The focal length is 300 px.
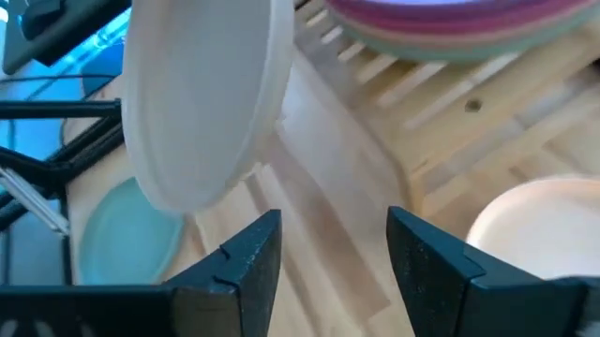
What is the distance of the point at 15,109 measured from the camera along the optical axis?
0.43 meters

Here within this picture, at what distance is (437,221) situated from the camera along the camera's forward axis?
0.32 metres

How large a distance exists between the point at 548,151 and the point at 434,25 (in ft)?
0.83

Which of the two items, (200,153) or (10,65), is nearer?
(200,153)

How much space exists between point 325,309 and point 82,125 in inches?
24.17

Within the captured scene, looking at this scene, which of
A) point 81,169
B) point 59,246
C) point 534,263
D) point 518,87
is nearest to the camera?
point 518,87

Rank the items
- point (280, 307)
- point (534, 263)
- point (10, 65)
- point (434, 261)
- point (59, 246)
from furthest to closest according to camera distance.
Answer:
point (10, 65)
point (59, 246)
point (280, 307)
point (534, 263)
point (434, 261)

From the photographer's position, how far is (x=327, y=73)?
0.23m

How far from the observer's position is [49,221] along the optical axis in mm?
512

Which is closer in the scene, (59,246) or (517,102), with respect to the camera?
(517,102)

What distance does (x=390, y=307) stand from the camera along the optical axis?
30.8 centimetres

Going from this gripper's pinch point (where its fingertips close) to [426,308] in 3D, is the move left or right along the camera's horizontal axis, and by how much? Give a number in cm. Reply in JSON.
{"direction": "right", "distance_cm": 2.0}

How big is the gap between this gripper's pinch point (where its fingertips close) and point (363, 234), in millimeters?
249

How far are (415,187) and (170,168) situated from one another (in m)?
0.17

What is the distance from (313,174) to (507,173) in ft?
0.71

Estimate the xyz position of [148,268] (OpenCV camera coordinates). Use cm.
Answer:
(-22.2, 14.0, 42.6)

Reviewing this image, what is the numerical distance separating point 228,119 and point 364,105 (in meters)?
0.10

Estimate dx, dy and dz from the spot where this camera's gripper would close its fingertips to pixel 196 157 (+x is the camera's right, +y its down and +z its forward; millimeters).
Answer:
(-77, -25, 74)

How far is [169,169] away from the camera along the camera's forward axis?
0.656 ft

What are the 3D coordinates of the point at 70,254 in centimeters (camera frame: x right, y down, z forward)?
(-38.9, 14.1, 49.7)

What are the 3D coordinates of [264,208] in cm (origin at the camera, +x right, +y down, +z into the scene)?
(-5.4, 5.2, 40.2)

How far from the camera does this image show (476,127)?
18.2 centimetres

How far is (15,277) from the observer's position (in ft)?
1.71

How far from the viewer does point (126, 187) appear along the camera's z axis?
493 millimetres

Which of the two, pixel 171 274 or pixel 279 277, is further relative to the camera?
pixel 171 274

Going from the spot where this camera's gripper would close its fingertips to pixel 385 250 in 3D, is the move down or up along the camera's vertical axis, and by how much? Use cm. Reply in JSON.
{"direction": "down", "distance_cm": 7.0}

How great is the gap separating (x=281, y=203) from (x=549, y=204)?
11.36 inches
